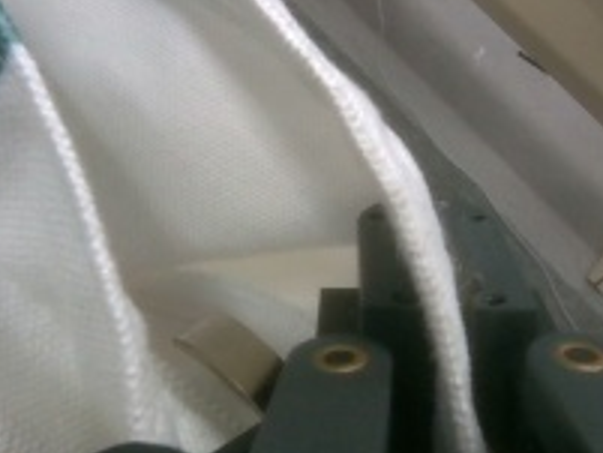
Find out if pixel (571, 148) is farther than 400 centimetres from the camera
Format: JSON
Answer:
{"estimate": false}
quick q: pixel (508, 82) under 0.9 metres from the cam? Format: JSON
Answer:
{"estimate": false}
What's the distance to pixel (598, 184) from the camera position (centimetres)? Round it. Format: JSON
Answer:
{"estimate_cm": 200}
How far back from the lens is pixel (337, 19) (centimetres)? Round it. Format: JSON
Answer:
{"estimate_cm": 188}
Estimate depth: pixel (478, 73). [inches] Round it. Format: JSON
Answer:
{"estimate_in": 81}
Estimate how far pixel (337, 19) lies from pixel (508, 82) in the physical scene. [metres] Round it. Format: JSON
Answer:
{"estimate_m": 0.65}
